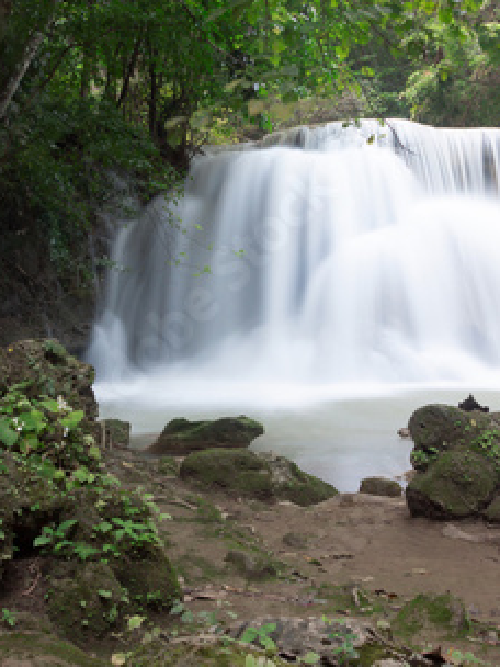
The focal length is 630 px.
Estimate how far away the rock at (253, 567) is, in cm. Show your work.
Opposite edges: (224, 560), (277, 568)
Real size ≈ 32.4 cm
Apparent size = sqrt((277 - 224)^2 + (568 - 560)^2) = 54 px
Distance from the camera = focal length * real size / apparent size = 630 * 32.4 / 54 = 378.0 cm
